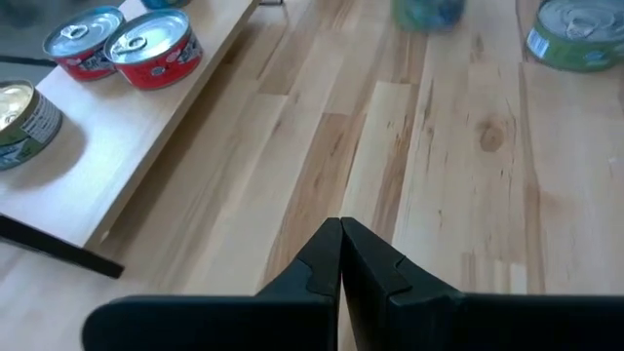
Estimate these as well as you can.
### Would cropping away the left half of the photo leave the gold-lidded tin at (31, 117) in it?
no

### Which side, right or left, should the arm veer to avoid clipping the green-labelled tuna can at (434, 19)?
left

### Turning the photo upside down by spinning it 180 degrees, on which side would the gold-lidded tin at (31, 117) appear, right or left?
right

